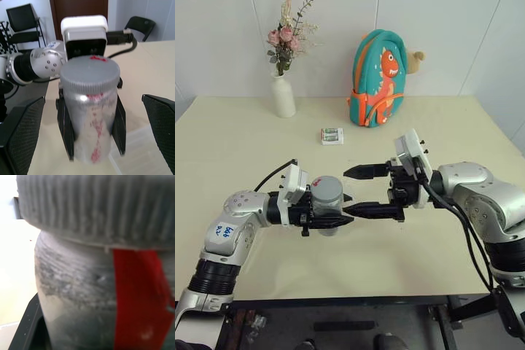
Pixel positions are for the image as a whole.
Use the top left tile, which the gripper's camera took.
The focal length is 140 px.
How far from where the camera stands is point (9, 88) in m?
0.290

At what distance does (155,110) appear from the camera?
0.088 metres

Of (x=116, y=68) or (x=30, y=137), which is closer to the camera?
(x=30, y=137)

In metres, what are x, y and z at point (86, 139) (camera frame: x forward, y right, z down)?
(0.117, -0.001, 0.042)

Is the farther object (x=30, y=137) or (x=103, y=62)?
(x=103, y=62)

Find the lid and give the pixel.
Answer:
(89, 72)

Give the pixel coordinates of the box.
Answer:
(140, 146)

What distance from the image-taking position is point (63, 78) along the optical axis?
98 mm

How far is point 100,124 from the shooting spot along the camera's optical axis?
0.364 ft

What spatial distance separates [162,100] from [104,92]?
0.034m

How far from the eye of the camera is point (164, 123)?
0.257 feet

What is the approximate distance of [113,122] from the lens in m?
0.129

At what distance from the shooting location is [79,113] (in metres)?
0.104

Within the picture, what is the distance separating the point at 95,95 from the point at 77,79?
1.6 centimetres

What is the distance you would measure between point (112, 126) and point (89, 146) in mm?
27

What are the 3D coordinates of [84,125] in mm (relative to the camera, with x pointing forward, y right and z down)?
(111, -3, 29)

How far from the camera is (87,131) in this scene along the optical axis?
0.372 ft

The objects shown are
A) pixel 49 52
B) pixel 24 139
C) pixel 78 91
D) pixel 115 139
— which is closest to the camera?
pixel 24 139
